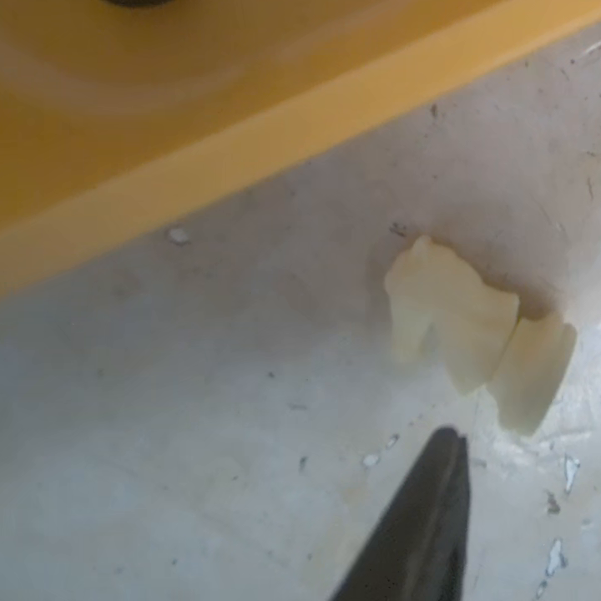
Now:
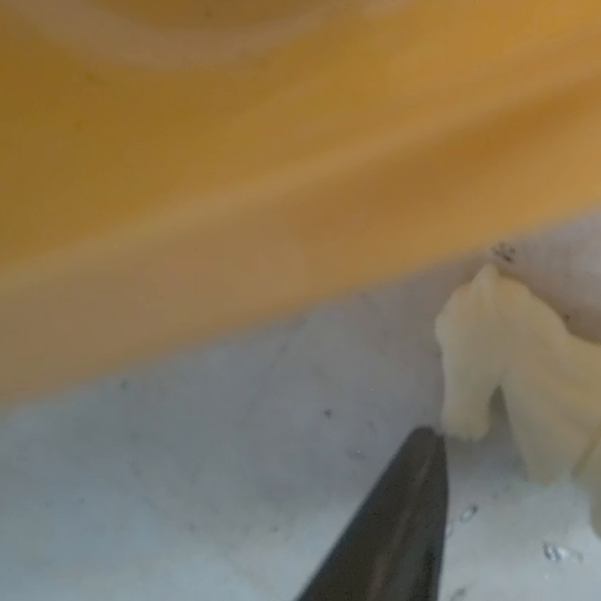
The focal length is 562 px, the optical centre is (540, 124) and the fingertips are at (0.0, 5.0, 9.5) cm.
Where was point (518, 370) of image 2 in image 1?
[445, 316]
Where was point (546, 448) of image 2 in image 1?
[464, 371]
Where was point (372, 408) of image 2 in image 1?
[308, 364]
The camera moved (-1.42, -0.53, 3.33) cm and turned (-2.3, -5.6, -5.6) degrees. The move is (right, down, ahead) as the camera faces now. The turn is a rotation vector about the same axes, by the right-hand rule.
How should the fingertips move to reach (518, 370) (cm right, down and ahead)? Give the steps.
Match in image 1: (445, 316)
Lens distortion: small
Without the rotation = (445, 316) rotated by (2.3, 5.6, 5.6) degrees = (485, 282)
Disparity in y = 282 - 370 = -88 px
Pixels from centre = 282 - 124 = 158 px
Depth = (focal length * move down - pixels from centre * move ahead) / disparity = (562 * (-0.53) - 158 * 3.33) / (-88) = (-297.86 - 526.14) / (-88) = -824 / (-88) = 9.4 cm
Right of the camera ≈ -0.4 cm
Down from the camera ≈ 3.8 cm
From the fingertips = (right, down, depth) - fingertips = (-0.4, 3.8, 9.4) - (0.0, 5.0, 9.5) = (-0.4, -1.2, -0.1) cm
Between the fingers? maybe
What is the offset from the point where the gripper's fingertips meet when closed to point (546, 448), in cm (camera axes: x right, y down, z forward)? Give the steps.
Match in image 1: (464, 371)
Lens distortion: small
Without the rotation = (464, 371) rotated by (2.3, 5.6, 5.6) degrees = (498, 337)
Disparity in y = 337 - 448 = -111 px
Pixels from centre = 337 - 124 = 213 px
Depth = (focal length * move down - pixels from centre * move ahead) / disparity = (562 * (-0.53) - 213 * 3.33) / (-111) = (-297.86 - 709.29) / (-111) = -1007.15 / (-111) = 9.1 cm
Right of the camera ≈ 0.1 cm
Down from the camera ≈ 4.9 cm
From the fingertips = (right, down, depth) - fingertips = (0.1, 4.9, 9.1) - (0.0, 5.0, 9.5) = (0.1, -0.1, -0.4) cm
Between the fingers? yes
